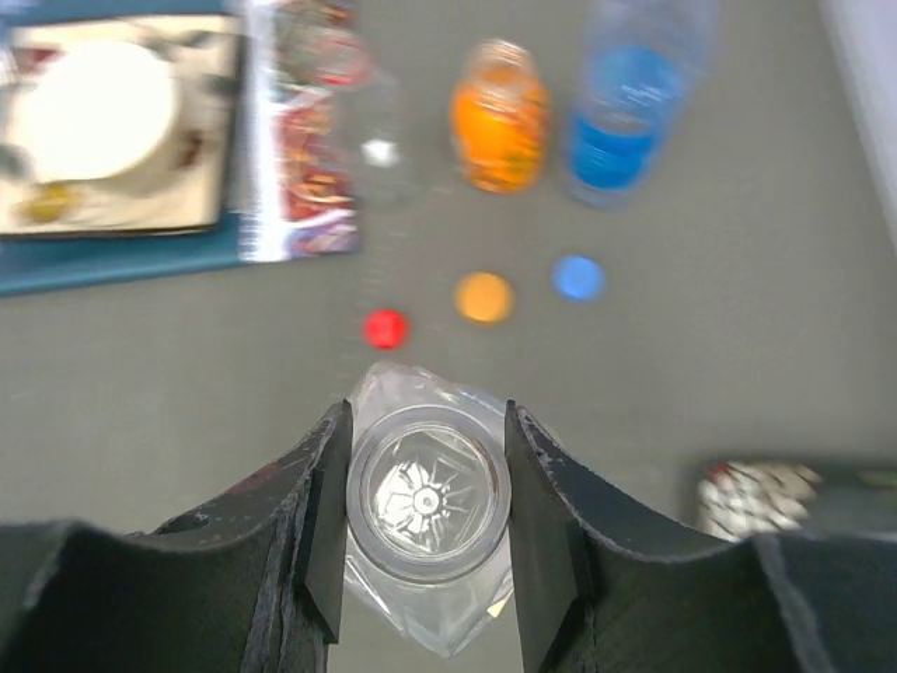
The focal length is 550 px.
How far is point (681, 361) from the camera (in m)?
0.404
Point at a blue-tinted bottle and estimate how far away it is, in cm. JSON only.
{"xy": [649, 48], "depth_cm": 29.3}
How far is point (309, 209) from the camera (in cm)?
44.8
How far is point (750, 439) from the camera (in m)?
0.388
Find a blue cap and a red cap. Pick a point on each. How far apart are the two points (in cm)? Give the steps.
Blue cap: at (578, 276), depth: about 41.5 cm
Red cap: at (384, 325), depth: about 41.7 cm
Gap across the image: about 15.1 cm
Depth gap = 41.7 - 41.5 = 0.2 cm
Straight-line distance = sqrt(gap across the image^2 + depth gap^2) = sqrt(15.1^2 + 0.2^2) = 15.1 cm
